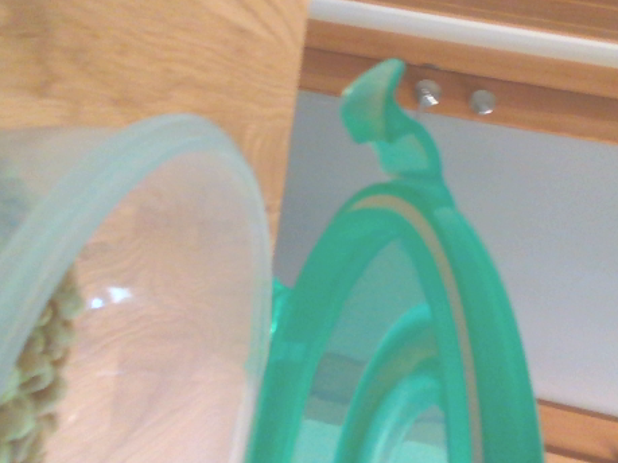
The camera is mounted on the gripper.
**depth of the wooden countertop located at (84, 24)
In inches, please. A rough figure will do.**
about 11 in

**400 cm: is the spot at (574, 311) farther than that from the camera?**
no

